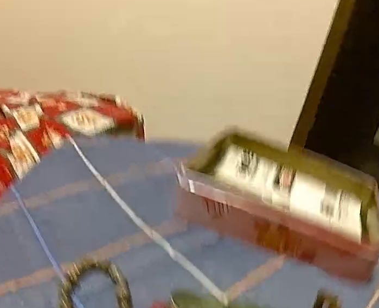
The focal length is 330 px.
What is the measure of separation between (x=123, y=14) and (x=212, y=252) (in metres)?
1.395

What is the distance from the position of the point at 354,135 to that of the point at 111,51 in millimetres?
2456

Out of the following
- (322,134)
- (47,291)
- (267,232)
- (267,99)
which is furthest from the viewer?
(322,134)

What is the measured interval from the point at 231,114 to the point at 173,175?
115.9 centimetres

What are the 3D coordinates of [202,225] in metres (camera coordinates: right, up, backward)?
(0.012, -0.066, -0.303)

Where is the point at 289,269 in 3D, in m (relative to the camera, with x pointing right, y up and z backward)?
(0.087, -0.099, -0.266)

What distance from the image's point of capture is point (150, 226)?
0.964 ft

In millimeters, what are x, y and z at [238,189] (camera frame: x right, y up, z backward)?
(56, -40, -378)

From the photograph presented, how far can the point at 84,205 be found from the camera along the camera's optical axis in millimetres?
301

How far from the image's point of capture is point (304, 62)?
135.7cm

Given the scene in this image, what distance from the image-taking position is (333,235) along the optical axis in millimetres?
255

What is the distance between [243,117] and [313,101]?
324 mm

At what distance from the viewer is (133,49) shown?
1.467m

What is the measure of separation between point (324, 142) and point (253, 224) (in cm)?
282.6

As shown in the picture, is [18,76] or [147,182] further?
[18,76]

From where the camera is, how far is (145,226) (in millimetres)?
291

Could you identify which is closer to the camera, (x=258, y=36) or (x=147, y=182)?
(x=147, y=182)

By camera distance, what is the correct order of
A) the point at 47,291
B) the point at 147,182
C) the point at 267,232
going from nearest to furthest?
the point at 47,291 < the point at 267,232 < the point at 147,182

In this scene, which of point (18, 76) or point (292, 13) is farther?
point (18, 76)

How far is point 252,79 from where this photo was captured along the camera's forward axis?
1.430m

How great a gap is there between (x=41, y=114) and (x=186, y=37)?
1.032m

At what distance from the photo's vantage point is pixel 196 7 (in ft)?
4.450

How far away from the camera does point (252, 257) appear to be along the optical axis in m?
0.275
